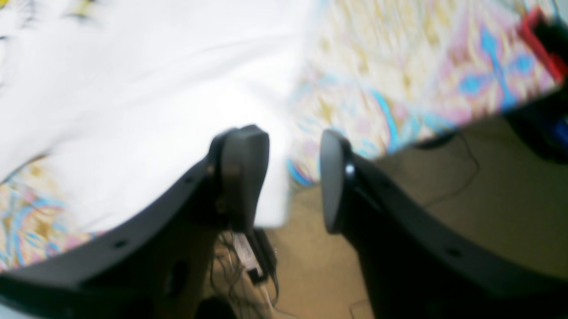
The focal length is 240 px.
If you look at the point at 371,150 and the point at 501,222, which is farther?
the point at 501,222

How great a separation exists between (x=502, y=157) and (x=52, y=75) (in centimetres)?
89.2

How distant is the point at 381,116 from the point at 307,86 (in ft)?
0.196

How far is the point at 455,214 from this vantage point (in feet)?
2.227

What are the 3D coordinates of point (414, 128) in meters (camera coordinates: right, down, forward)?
(0.098, -0.024, 0.183)

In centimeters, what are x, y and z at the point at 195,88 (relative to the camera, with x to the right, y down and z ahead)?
(-6.7, -5.5, 18.6)

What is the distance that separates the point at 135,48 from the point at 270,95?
0.362 ft

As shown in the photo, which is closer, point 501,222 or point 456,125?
point 456,125

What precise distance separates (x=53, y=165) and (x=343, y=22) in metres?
0.253

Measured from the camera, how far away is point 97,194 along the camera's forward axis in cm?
19.4

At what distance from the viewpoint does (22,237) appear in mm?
198

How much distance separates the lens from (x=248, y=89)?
185 mm

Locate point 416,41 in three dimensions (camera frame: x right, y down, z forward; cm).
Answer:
(9.7, -8.7, 17.8)

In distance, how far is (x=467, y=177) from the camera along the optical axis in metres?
0.660

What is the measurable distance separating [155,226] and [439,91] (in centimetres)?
20.1

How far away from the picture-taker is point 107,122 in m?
0.190

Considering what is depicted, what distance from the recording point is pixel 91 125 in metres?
0.191

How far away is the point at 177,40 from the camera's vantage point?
0.184 metres

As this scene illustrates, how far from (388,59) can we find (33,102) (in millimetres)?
279

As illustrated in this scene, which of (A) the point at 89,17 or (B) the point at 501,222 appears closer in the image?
(A) the point at 89,17

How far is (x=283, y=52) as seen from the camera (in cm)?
18.2
